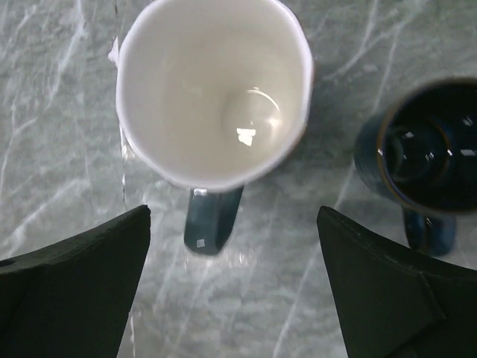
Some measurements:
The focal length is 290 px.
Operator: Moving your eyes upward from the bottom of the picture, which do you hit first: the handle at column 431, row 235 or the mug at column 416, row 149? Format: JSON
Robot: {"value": "the handle"}
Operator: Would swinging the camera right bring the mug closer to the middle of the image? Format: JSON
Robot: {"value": "yes"}
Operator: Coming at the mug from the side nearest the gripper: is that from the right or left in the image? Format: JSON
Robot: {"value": "left"}
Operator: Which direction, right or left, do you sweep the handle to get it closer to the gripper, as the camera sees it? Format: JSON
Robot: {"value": "left"}
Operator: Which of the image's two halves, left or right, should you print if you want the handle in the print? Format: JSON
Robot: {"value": "right"}
